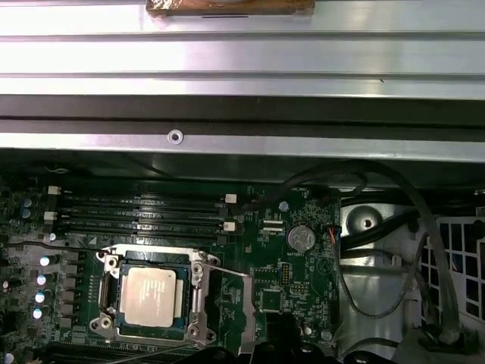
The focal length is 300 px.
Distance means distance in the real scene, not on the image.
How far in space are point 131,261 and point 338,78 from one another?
21.9 cm

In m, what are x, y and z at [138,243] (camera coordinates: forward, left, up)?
(0.233, 0.081, -0.044)

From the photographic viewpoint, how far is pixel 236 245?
23.3cm

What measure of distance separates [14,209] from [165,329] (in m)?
0.15

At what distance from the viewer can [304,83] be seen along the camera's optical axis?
0.24 m

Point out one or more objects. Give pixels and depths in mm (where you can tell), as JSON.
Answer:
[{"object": "thin wire lever", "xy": [65, 248]}, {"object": "cpu cover", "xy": [247, 306], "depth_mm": 229}, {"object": "green circuit board", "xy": [306, 276], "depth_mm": 227}]

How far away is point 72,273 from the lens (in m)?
0.23

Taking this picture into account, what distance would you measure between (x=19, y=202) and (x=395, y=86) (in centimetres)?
31.5

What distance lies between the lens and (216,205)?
0.23 m

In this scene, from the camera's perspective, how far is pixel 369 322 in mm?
223

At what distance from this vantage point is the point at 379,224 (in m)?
0.23

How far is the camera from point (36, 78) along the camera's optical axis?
0.26 m

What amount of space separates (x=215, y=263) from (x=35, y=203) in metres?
0.15

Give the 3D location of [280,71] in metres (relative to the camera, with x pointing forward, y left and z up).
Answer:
(0.244, -0.031, 0.093)

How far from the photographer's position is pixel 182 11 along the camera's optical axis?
0.820ft
